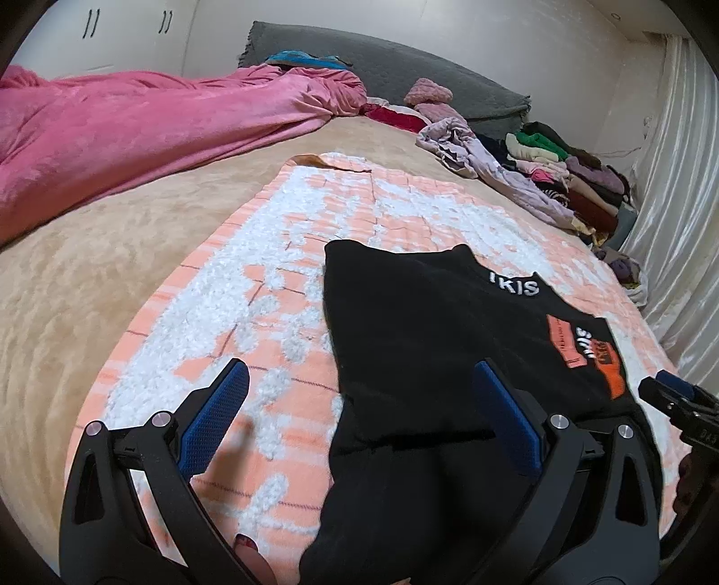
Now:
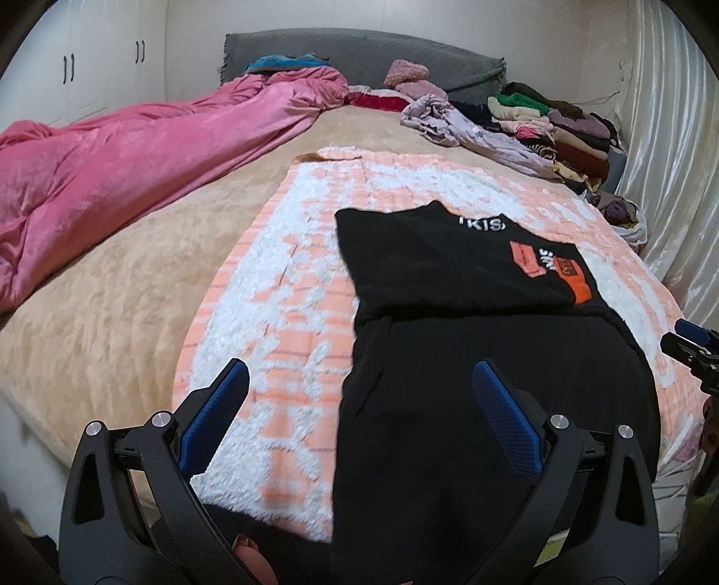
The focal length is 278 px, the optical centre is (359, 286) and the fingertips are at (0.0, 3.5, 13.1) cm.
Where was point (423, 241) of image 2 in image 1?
[452, 309]
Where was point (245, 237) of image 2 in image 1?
[193, 257]
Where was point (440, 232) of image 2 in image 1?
[473, 296]
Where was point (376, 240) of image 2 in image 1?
[383, 302]
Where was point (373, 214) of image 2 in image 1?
[383, 256]
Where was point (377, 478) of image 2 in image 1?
out of view
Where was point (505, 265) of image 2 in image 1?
[543, 351]
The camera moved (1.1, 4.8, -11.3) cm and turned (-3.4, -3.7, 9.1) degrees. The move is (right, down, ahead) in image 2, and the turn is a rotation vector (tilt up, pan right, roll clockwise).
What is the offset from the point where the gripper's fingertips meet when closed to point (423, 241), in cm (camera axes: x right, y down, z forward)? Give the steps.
Same point in image 1: (452, 309)
Lens distortion: small
Without the rotation = (452, 309) rotated by (3.4, 3.7, -9.1) degrees = (473, 276)
Parallax in x = 473 − 423 = 50 px
Pixels from centre = 473 − 359 = 114 px
Depth = (focal length × move right − pixels from centre × move ahead) ÷ parallax = (278 × 1.1 − 114 × (-11.3)) ÷ 50 = (305.8 − (-1288.2)) ÷ 50 = 1594 ÷ 50 = 31.9 cm
Right of the camera ≈ 7.7 cm
Down from the camera ≈ -5.4 cm
From the fingertips = (right, down, depth) − fingertips = (7.7, -5.4, 31.9) − (0.0, 3.5, 13.1) = (7.7, -8.9, 18.8) cm
Would closing now pinch that exact spot? no
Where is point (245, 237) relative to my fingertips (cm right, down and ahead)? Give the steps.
Same point in image 1: (193, 257)
Lens distortion: too large to triangulate
Estimated depth ≈ 33.4 cm
Right of the camera ≈ -14.8 cm
Down from the camera ≈ -6.4 cm
From the fingertips = (right, down, depth) − fingertips = (-14.8, -6.4, 33.4) − (0.0, 3.5, 13.1) = (-14.8, -9.9, 20.3) cm
Would closing now pinch that exact spot? no
